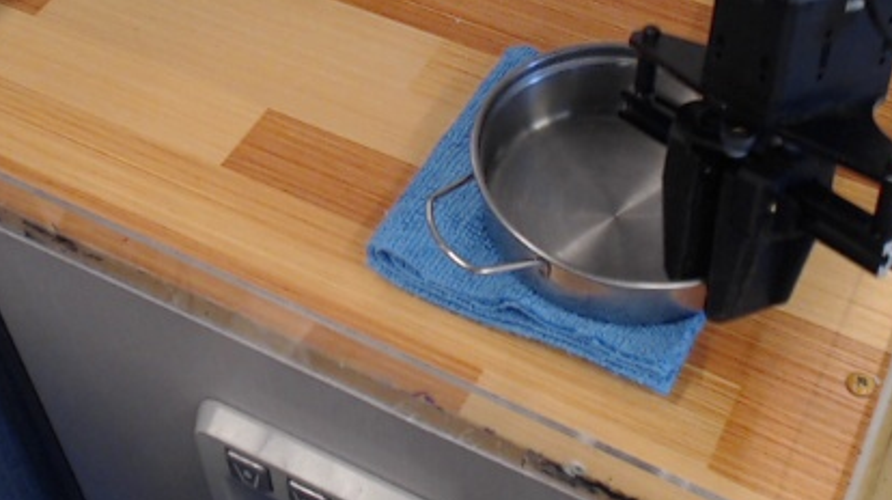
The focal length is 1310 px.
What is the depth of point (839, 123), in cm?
34.3
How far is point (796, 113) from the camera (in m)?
0.34
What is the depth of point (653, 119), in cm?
39.2
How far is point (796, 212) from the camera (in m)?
0.35
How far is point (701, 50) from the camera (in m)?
0.38
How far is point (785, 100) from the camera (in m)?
0.34
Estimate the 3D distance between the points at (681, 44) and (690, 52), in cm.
0.6
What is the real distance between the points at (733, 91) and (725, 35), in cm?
1.5
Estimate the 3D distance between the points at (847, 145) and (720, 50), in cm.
4.2
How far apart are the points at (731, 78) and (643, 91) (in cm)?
4.9
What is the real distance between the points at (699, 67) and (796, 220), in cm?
5.1
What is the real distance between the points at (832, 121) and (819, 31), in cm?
2.5
